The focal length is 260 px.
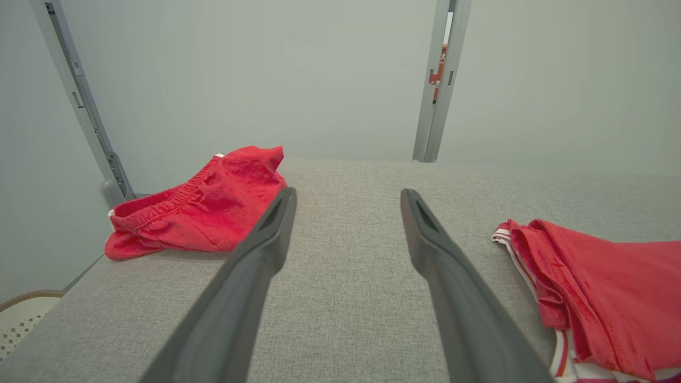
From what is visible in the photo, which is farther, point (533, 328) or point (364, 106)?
point (364, 106)

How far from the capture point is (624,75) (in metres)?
0.656

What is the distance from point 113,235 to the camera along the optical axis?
0.282m

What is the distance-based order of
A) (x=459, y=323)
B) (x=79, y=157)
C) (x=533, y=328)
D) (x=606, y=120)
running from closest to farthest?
1. (x=459, y=323)
2. (x=533, y=328)
3. (x=79, y=157)
4. (x=606, y=120)

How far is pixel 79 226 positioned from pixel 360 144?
0.728 meters

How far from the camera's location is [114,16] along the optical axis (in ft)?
2.057

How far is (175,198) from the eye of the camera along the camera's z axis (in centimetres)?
28.5

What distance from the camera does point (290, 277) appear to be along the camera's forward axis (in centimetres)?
24.6

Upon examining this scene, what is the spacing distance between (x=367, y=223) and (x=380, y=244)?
0.124 ft

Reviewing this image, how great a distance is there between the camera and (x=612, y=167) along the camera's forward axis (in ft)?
2.580

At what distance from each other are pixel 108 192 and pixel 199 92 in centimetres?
35.1

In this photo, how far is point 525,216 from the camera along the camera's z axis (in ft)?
1.077

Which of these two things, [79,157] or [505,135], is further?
[505,135]

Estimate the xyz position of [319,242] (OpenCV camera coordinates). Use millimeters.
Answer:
(-24, 64, 286)

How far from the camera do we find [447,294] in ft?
0.213

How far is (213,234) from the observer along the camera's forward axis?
10.00 inches

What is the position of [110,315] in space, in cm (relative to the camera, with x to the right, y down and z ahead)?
(-20.1, 11.5, 21.4)

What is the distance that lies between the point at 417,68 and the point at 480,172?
14.69 inches

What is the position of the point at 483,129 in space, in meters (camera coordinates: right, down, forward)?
(0.411, -0.159, 0.746)

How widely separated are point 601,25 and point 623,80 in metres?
0.173

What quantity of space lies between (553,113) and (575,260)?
2.276 feet

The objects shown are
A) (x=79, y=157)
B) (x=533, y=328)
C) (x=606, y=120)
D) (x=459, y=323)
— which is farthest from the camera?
(x=606, y=120)

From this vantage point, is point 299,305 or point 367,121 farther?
point 367,121
